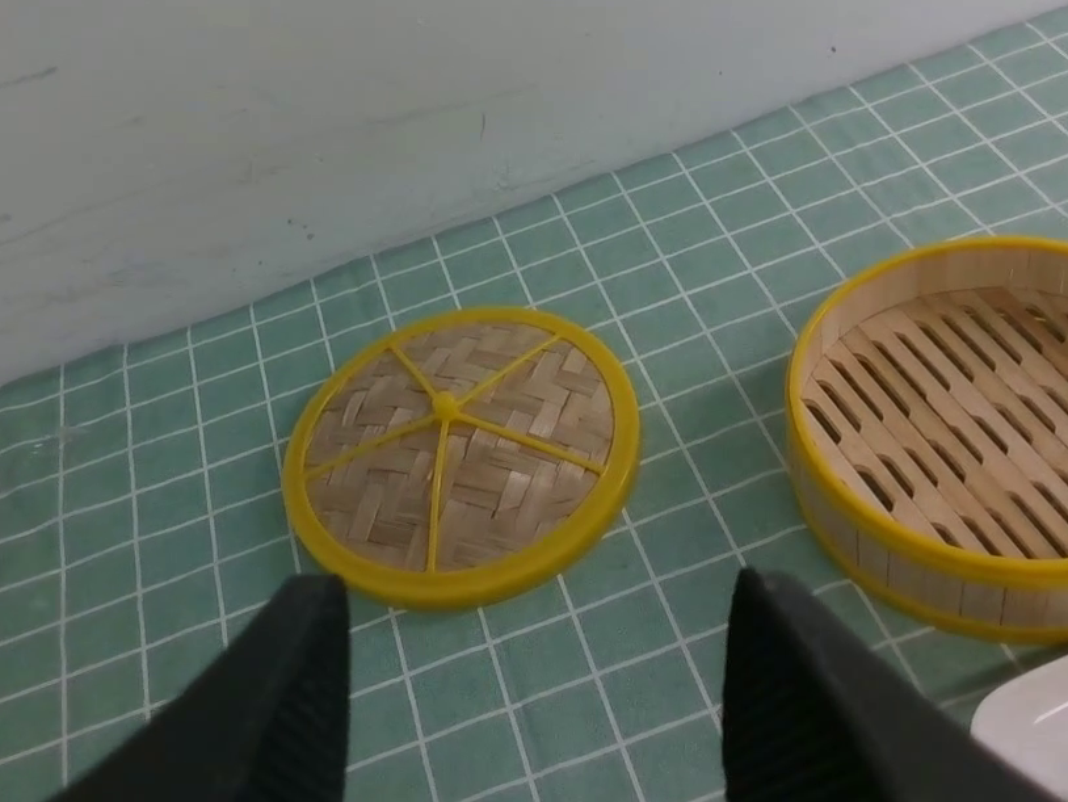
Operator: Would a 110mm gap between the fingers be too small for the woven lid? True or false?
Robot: True
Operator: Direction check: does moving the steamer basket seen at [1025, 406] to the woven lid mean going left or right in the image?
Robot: left
